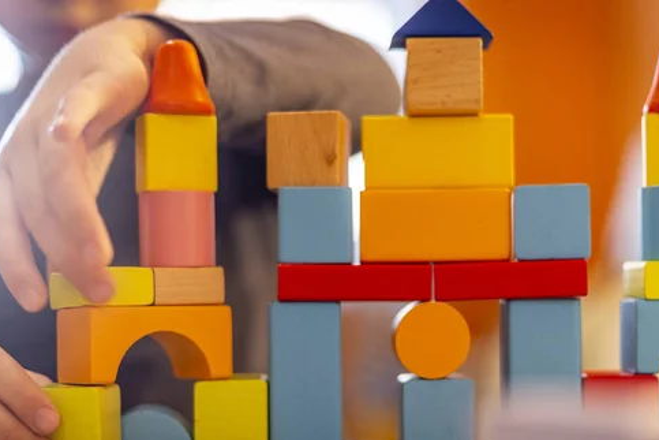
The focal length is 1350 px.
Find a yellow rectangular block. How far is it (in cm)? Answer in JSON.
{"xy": [438, 152], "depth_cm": 53.4}
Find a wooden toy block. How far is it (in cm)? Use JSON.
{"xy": [128, 325], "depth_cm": 52.3}
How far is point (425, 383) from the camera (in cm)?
52.9
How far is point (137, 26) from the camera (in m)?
0.574
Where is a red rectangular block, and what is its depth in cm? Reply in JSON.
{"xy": [510, 280], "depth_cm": 52.8}
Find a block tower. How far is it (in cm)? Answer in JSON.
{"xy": [161, 287], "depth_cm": 53.0}
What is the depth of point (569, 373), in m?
0.530
